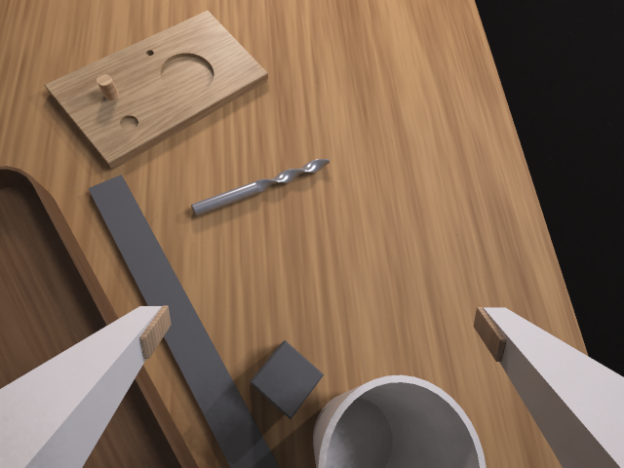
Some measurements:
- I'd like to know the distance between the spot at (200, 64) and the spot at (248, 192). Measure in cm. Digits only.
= 11.8
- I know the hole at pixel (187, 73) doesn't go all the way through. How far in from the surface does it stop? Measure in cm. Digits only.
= 0.4
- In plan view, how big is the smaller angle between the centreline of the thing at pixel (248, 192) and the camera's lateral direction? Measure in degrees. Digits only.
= 27
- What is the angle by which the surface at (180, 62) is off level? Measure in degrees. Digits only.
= 1
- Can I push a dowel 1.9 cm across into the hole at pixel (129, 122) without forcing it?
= No
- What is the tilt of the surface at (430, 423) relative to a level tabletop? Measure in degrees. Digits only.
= 82
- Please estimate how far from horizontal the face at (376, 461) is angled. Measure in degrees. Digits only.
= 0
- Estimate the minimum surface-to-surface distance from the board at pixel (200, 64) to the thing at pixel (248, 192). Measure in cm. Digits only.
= 5.6
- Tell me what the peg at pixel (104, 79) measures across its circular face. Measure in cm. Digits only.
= 1.0
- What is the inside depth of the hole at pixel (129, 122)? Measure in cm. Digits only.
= 0.3
